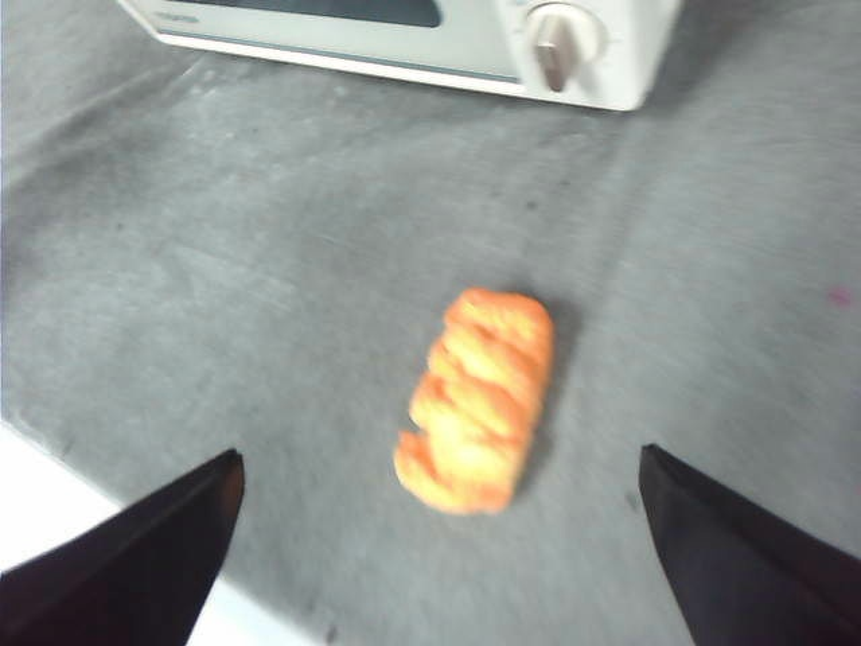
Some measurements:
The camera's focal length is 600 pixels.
is the bread seen at (474,399) left of the jaws
[a] Yes
[b] No
b
How far should the end effector advance along its axis to be level with the bread seen at (474,399)?
[a] 5.6 inches
[b] 2.0 inches
[c] 3.4 inches
[d] 1.2 inches
a
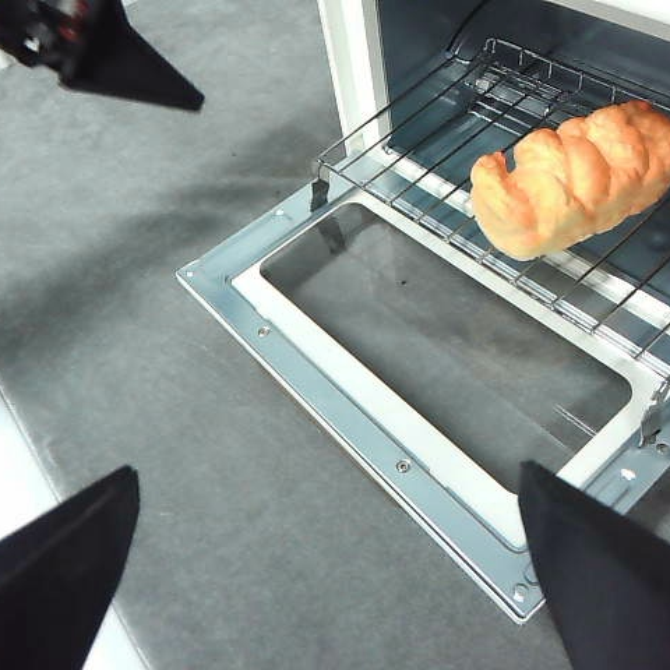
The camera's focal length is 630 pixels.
is the loaf seen at (579,175) left of the jaws
[a] No
[b] Yes
a
How far should the end effector advance along its axis to be level with the loaf seen at (579,175)?
[a] 8.0 inches
[b] 5.5 inches
a
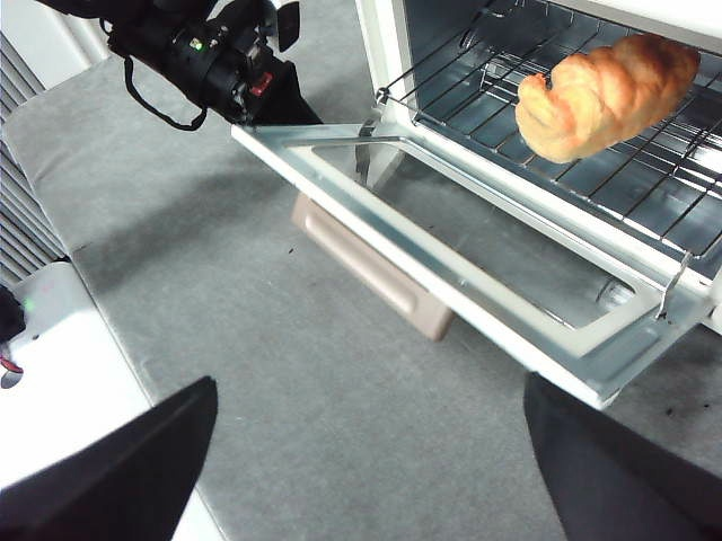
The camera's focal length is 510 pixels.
is the bread seen at (604,92) left of the jaws
[a] No
[b] Yes
a
How far should the end effector advance along its axis to be level with the bread seen at (604,92)?
[a] 8.2 inches
[b] 16.1 inches
a
